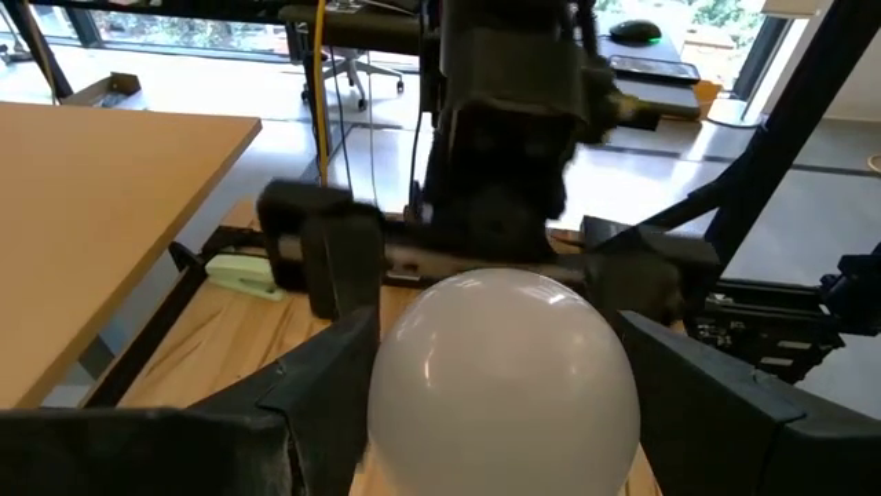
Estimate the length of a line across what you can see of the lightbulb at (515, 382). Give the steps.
Real size ≈ 5.2 cm
Edges: (372, 382), (633, 382)
Apparent size = 633 − 372 = 261 px
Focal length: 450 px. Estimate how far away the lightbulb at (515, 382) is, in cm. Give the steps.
Distance from the camera = focal length × real size / apparent size = 450 × 5.2 / 261 = 9.0 cm
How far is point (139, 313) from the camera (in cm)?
58.9
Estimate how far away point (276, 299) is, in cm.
63.2
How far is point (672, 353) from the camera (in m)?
0.079
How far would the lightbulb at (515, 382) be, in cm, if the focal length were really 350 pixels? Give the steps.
Distance from the camera = focal length × real size / apparent size = 350 × 5.2 / 261 = 7.0 cm
